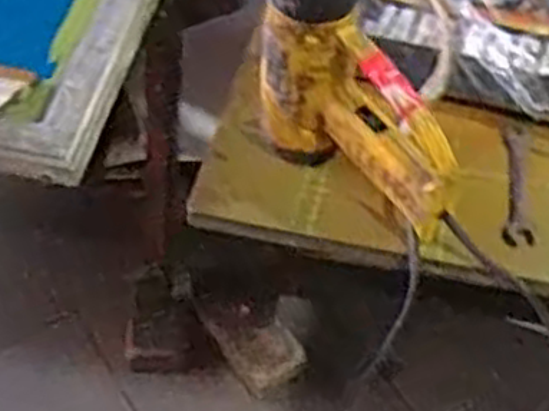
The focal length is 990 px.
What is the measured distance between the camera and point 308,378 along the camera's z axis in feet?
5.405

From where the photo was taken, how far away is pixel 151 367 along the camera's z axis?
1700 mm

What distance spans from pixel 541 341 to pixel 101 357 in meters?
0.731

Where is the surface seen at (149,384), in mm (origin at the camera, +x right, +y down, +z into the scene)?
(-212, 305, 1703)

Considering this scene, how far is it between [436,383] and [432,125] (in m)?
0.933

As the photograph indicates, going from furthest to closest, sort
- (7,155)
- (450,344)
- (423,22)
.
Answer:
(450,344)
(423,22)
(7,155)

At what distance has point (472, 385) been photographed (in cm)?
154.5

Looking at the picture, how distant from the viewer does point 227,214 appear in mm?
777

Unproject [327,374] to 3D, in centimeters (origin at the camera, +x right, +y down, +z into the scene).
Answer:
(8.8, 27.8, 163.4)

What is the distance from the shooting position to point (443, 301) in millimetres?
1532

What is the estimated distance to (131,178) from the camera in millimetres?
1629

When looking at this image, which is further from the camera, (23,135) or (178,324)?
(178,324)

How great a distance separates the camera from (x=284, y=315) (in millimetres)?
1667

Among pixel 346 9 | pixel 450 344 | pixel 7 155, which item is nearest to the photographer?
pixel 346 9

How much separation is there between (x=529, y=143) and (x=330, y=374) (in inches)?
34.49

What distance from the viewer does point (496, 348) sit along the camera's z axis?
1534 mm

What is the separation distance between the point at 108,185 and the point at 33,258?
18.5 cm

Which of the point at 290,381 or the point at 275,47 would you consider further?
the point at 290,381

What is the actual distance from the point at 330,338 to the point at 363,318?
6.4 cm

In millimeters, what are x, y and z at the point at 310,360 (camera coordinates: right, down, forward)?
(60, 256, 1647)

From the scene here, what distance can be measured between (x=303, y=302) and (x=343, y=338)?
91 mm

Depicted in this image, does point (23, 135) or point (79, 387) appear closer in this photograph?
point (23, 135)

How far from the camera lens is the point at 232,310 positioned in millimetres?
1678
